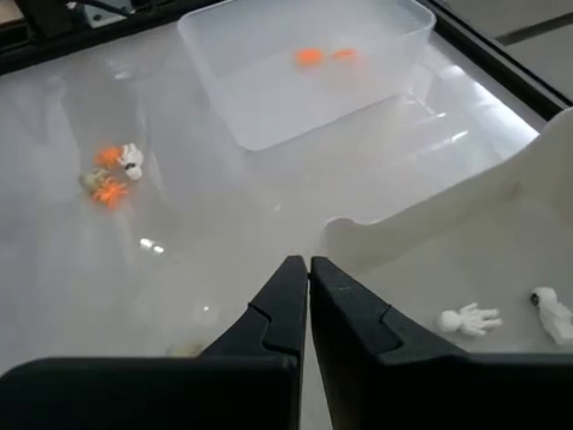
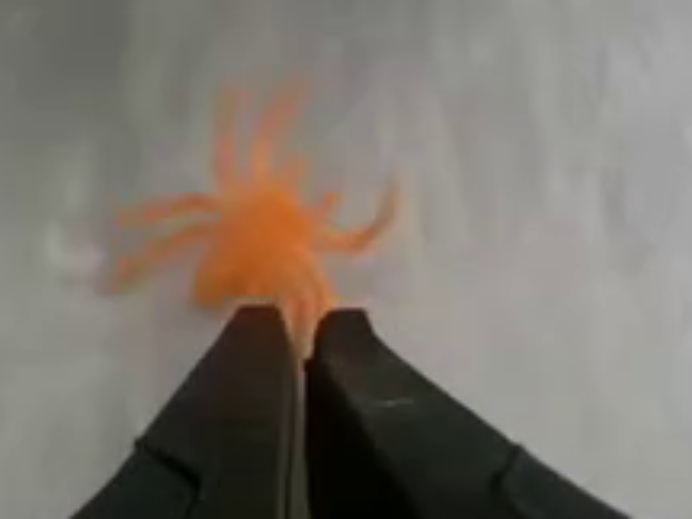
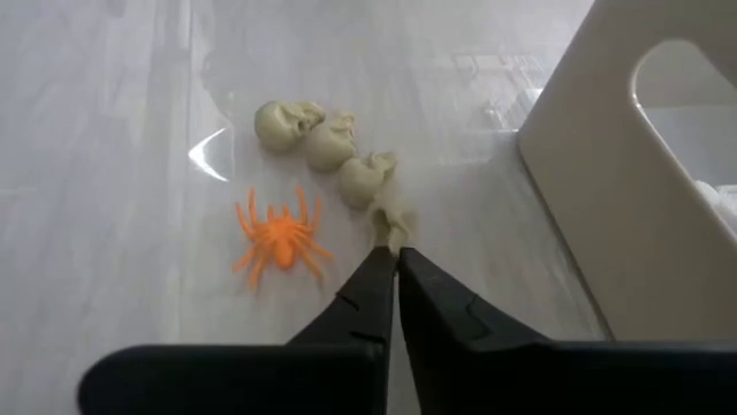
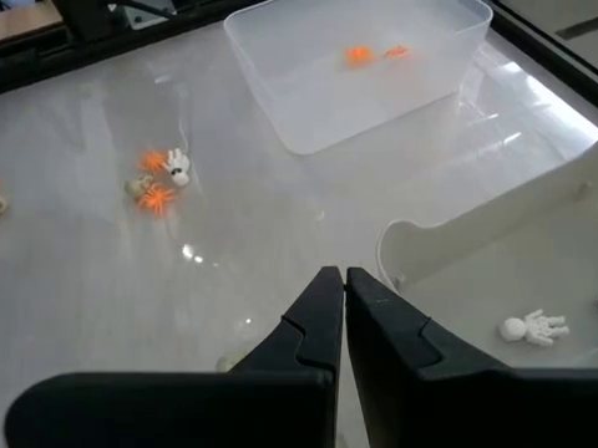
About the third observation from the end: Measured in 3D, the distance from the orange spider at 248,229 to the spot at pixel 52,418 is 2.7 cm.
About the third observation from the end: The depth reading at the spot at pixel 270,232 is 10.5 cm.
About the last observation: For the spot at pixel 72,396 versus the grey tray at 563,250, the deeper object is the grey tray at 563,250.
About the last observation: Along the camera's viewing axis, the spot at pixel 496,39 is 37.8 cm out.
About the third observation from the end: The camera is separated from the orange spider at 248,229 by 10.5 cm.
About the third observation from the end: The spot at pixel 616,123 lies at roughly 11.7 cm from the camera.
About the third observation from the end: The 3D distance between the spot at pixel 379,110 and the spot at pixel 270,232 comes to 1.9 cm.
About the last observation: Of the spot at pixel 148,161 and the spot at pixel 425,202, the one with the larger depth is the spot at pixel 148,161.
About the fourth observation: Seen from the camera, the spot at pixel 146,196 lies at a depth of 32.0 cm.
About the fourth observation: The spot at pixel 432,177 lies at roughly 29.8 cm from the camera.
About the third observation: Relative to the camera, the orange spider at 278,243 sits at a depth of 11.2 cm.
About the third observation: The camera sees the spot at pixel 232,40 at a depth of 15.7 cm.
